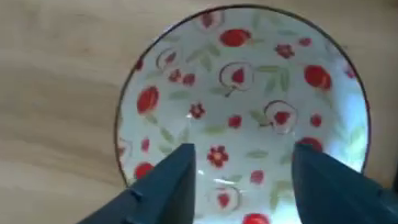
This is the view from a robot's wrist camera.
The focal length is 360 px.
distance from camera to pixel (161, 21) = 0.220 meters
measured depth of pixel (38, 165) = 0.233 meters
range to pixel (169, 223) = 0.070 meters
